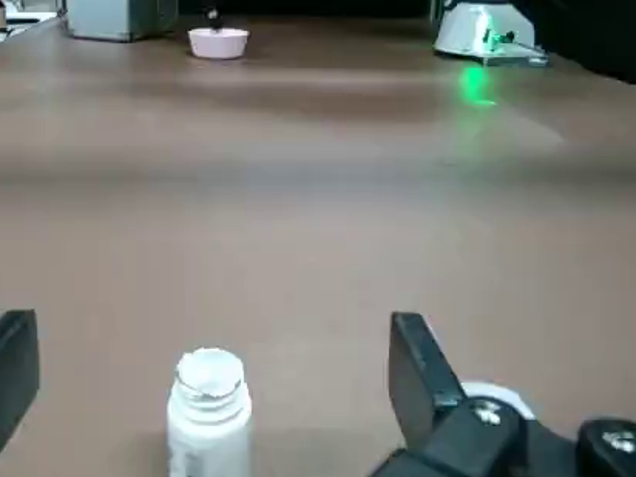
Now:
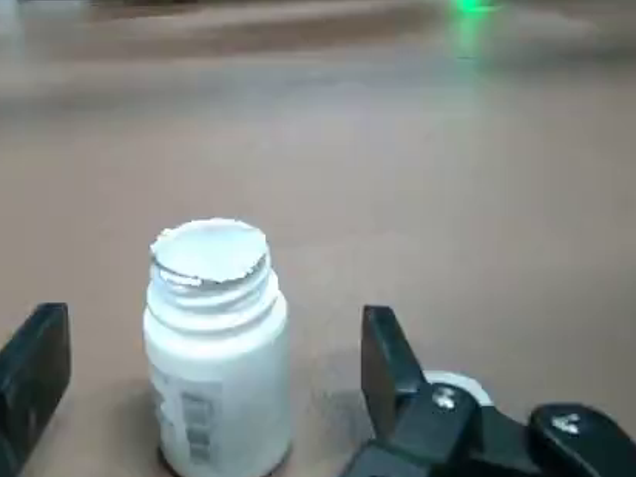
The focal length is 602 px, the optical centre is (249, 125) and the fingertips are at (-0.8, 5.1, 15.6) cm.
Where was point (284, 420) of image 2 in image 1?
[245, 476]
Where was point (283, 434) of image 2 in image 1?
out of view
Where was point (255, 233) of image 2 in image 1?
[236, 362]
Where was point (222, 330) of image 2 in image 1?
[211, 422]
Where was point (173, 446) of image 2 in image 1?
out of view
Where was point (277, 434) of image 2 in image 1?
out of view
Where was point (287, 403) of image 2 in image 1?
[247, 465]
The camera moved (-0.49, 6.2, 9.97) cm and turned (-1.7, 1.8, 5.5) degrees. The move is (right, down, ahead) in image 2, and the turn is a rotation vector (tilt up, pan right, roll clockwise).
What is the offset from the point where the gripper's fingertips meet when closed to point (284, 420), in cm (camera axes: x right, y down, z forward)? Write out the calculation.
Match in image 1: (245, 476)
Lens distortion: small, but the shift is too small to rely on once the turn is undone
Estimated depth: about 13.9 cm
Right of the camera = (x - centre x) * depth / focal length = (284 - 249) * 13.9 / 602 = 0.8 cm
Down from the camera = (y - centre y) * depth / focal length = (420 - 125) * 13.9 / 602 = 6.8 cm
Offset = (right, down, depth) - fingertips = (0.8, 6.8, 13.9) - (-0.8, 5.1, 15.6) = (1.6, 1.7, -1.7) cm
Between the fingers? maybe
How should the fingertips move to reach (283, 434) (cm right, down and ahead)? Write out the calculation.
Match in image 1: out of view, so can't triangulate
Estimated depth: about 13.9 cm
Right of the camera = (x - centre x) * depth / focal length = (283 - 249) * 13.9 / 602 = 0.8 cm
Down from the camera = (y - centre y) * depth / focal length = (434 - 125) * 13.9 / 602 = 7.1 cm
Offset = (right, down, depth) - fingertips = (0.8, 7.1, 13.9) - (-0.8, 5.1, 15.6) = (1.6, 2.0, -1.7) cm
Between the fingers? no
